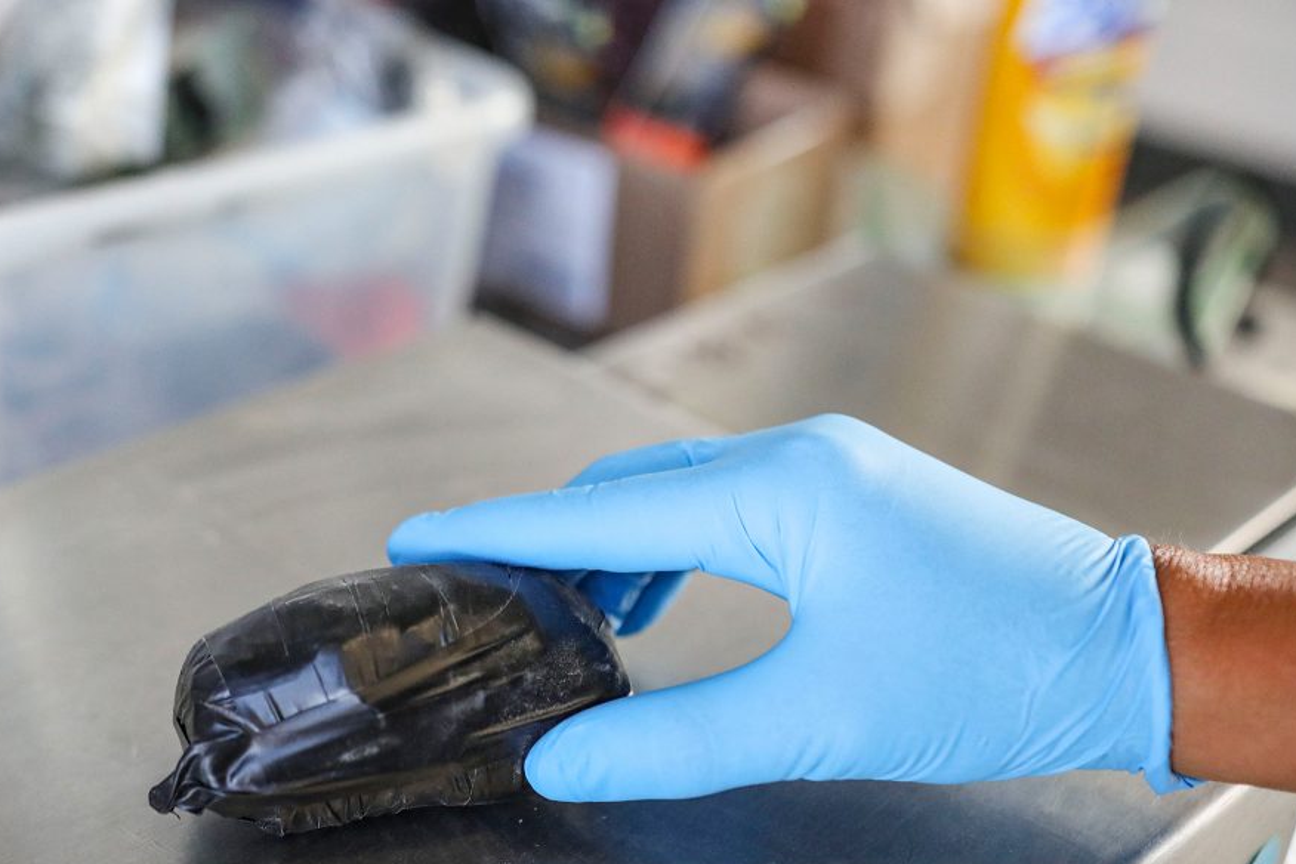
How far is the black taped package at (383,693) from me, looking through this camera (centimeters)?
44.8cm
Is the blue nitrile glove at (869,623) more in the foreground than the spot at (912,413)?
yes
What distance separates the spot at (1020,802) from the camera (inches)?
19.3in
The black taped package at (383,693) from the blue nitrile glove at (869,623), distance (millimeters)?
113mm
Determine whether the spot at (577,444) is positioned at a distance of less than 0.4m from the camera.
no
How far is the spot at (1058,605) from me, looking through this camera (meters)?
0.479m
